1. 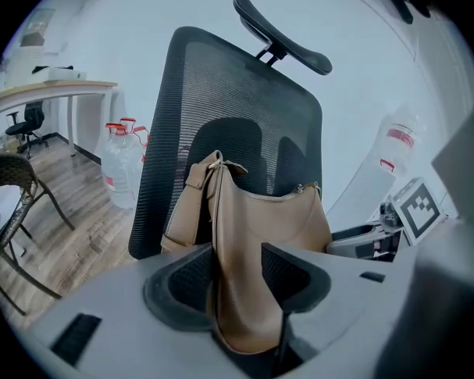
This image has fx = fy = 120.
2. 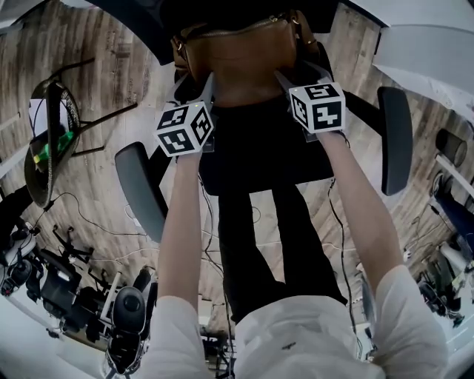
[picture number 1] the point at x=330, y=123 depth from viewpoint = 48.5 cm
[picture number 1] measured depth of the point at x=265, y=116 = 22.7 cm
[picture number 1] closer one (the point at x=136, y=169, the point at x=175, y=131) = the point at x=175, y=131
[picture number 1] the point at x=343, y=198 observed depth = 69.3 cm
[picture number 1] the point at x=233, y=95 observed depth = 19.4 cm
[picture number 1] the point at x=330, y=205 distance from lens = 74.6 cm
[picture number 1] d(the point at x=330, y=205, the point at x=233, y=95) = 94.8 cm
